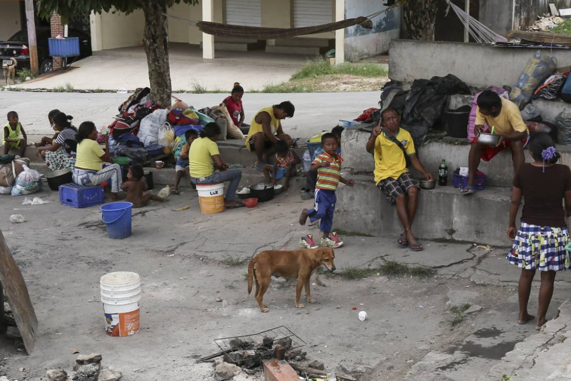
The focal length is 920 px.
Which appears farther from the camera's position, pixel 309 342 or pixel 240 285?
pixel 240 285

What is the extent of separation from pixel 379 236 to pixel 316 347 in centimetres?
307

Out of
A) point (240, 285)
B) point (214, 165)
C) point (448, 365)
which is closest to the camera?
point (448, 365)

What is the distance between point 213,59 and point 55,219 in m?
16.5

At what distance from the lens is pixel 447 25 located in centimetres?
2755

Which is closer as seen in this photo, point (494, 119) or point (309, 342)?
point (309, 342)

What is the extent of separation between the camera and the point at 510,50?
1054cm

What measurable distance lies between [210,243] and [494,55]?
3955 mm

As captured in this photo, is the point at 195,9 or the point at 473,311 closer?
the point at 473,311

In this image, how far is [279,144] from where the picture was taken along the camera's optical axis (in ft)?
42.6

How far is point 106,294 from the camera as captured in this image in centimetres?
786

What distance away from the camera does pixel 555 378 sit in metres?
4.50

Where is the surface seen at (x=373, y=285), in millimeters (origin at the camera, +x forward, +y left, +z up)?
(9023, -870, -937)

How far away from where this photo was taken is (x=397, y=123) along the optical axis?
9.80 m

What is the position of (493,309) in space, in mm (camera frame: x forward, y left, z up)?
(8074, -1847, -1054)

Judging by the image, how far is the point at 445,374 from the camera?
22.0 feet

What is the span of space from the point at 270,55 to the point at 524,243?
72.5 ft

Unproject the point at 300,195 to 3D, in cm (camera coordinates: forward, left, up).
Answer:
(1225, -20, -7)

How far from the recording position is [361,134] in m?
10.6

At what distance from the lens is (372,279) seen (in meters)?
9.21

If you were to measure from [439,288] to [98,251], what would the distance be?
160 inches

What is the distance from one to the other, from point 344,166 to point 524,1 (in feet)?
64.6

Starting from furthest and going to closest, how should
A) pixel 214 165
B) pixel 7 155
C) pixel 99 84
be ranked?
pixel 99 84 → pixel 7 155 → pixel 214 165
